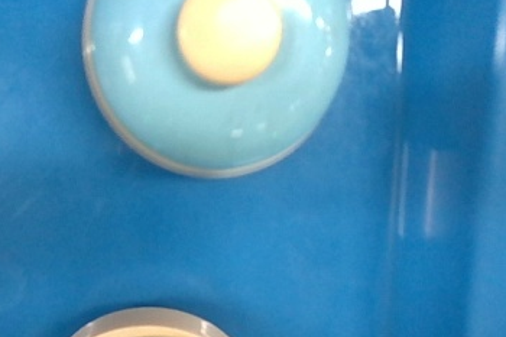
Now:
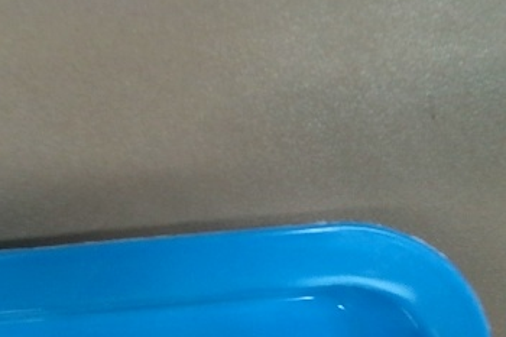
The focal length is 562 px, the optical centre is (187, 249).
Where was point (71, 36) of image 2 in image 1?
out of view
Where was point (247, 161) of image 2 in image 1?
out of view
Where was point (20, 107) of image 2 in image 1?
out of view
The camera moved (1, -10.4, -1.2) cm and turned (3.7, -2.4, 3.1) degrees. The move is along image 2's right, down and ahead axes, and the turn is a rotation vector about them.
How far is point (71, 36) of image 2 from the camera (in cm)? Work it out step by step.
Match in image 1: out of view, so can't triangulate
Estimated depth ≈ 14.3 cm
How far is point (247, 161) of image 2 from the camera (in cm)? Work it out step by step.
Match in image 1: out of view, so can't triangulate
Estimated depth ≈ 14.9 cm
